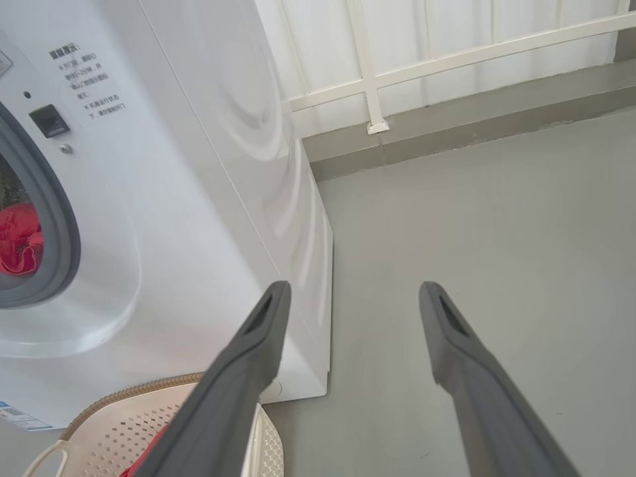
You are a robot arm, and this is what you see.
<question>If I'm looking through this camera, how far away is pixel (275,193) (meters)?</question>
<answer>Around 0.451 m.</answer>
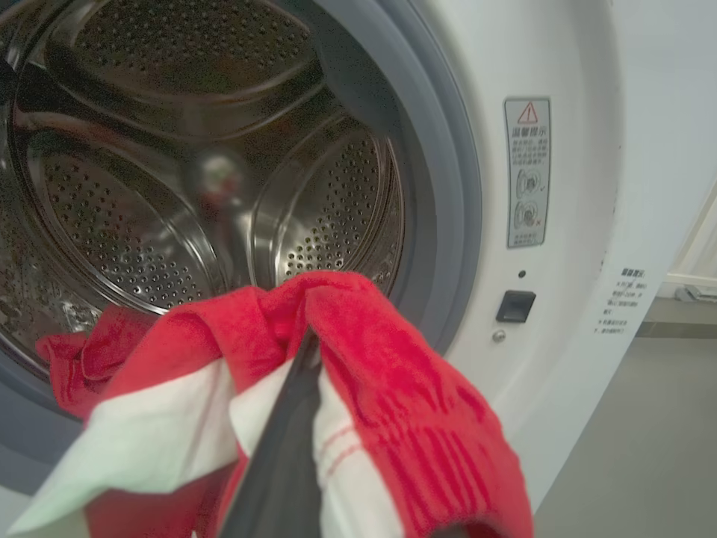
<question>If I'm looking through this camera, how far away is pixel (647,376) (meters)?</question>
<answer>Around 1.225 m.</answer>
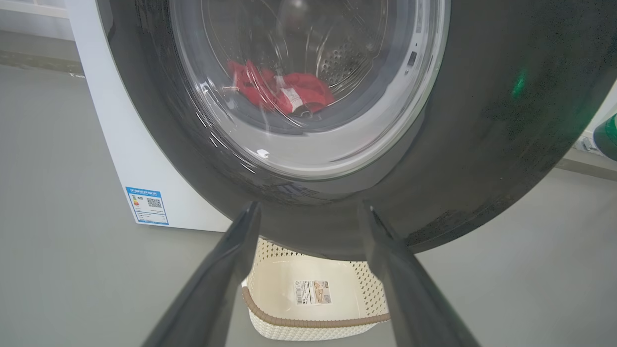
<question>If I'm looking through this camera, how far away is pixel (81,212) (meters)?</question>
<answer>Around 0.503 m.</answer>
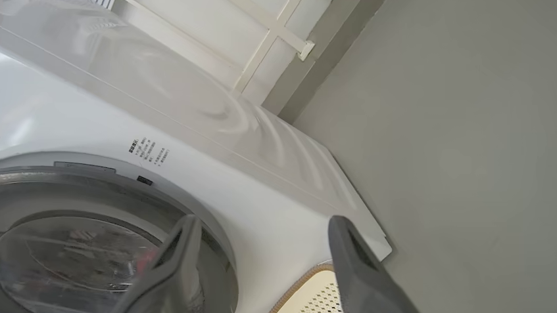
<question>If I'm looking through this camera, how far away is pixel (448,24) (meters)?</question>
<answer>Around 0.821 m.</answer>
